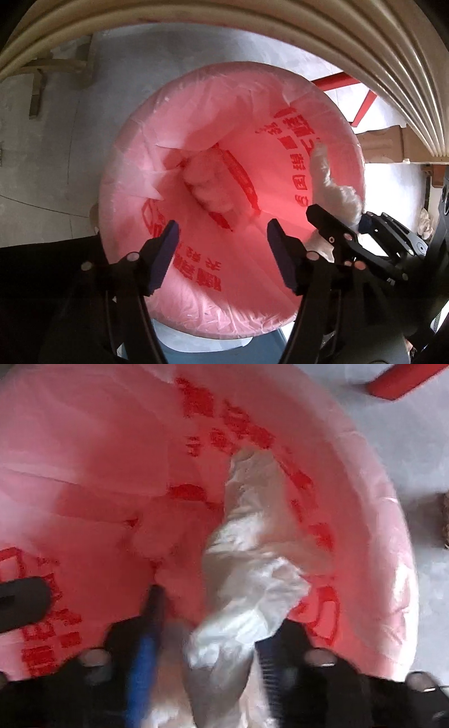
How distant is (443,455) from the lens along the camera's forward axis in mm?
344

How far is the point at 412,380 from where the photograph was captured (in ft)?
1.00

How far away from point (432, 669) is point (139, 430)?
40.0cm

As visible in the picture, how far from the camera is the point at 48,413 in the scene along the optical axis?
167 mm

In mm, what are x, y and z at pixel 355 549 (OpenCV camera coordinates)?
(49, 2, 121)

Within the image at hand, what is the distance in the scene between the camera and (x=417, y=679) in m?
0.07

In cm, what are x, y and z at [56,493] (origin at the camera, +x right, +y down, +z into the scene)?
(-12.5, -3.7, 22.9)

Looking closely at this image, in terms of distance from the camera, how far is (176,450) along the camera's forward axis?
0.22 metres

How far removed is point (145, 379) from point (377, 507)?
0.12m

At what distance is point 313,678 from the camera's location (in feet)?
0.26

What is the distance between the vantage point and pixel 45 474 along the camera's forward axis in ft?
0.68

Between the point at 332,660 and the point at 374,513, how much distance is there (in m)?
0.05

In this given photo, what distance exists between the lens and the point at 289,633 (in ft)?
0.33

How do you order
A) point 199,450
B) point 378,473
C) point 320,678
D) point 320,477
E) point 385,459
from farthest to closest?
point 385,459 > point 199,450 > point 320,477 > point 378,473 > point 320,678

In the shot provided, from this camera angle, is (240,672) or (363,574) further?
(363,574)

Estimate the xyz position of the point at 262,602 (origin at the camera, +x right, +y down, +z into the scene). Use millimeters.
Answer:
(11, 16, 97)

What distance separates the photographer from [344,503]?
0.12 metres

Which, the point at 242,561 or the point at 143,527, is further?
the point at 143,527

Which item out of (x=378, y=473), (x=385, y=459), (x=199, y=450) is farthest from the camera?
(x=385, y=459)

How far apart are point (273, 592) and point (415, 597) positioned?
50 mm

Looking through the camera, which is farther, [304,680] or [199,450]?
[199,450]

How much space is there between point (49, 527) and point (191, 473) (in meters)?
0.12

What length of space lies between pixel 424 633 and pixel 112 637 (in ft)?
1.21
